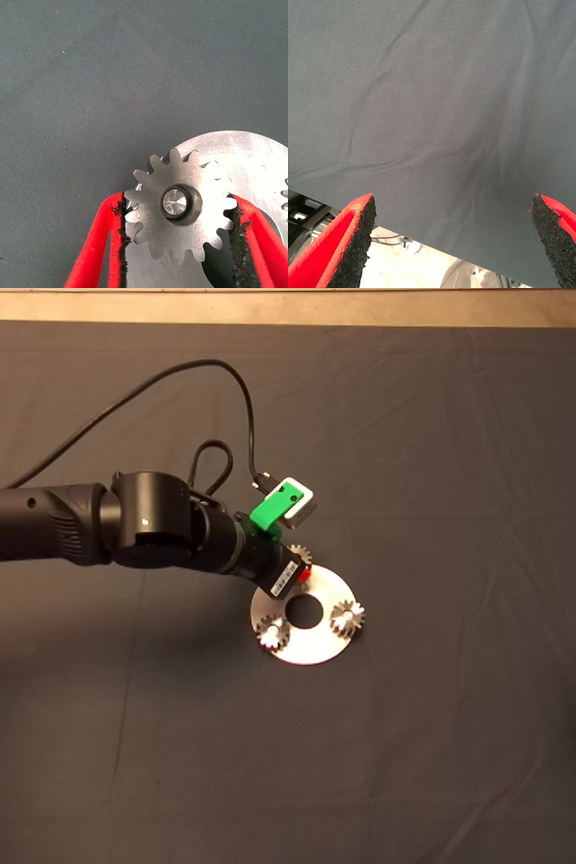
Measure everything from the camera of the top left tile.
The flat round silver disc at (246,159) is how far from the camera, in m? 0.131 m
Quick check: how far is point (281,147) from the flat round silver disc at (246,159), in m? 0.024 m
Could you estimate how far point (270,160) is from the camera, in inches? 5.2 in
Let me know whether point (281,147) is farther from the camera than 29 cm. no
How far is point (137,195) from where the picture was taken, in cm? 8.5 cm
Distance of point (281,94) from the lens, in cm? 15.5 cm
